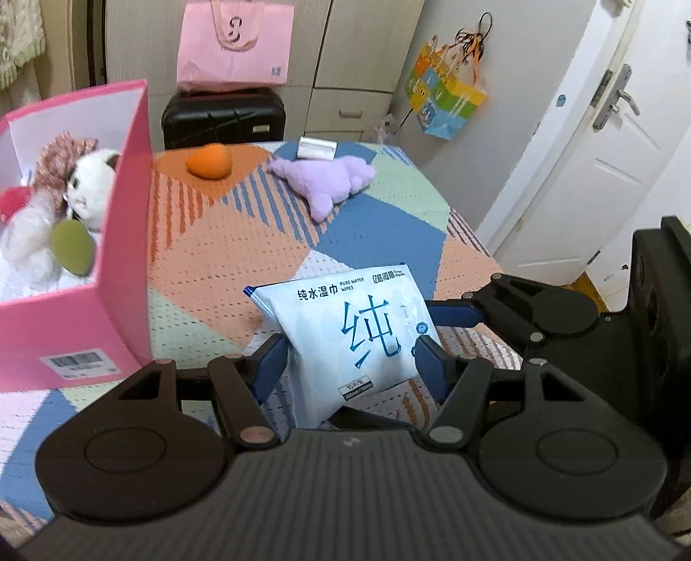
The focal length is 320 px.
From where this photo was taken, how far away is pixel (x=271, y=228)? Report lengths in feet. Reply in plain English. 1.0 ft from the camera.
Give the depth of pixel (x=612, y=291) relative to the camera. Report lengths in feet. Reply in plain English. Roughly 4.1 ft from the viewpoint.
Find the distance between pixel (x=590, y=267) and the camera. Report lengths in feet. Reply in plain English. That's 4.5 ft.
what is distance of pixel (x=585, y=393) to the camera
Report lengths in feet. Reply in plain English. That's 0.2 ft.
